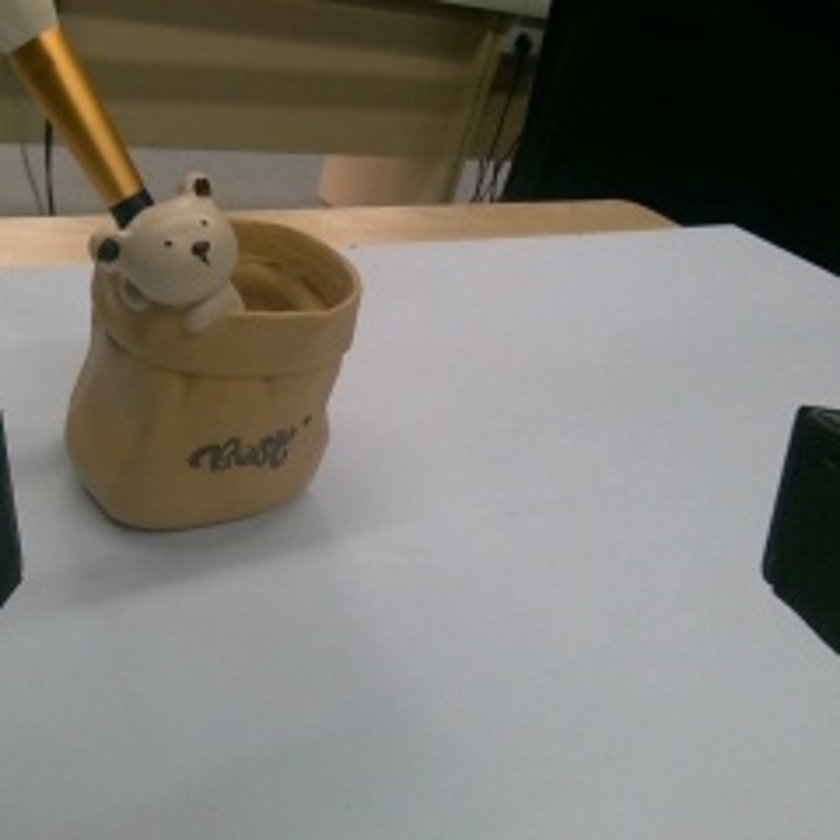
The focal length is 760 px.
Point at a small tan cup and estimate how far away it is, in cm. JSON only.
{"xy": [194, 428], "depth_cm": 21.3}
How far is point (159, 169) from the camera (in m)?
2.391
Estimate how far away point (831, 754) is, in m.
0.221
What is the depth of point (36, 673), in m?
0.193
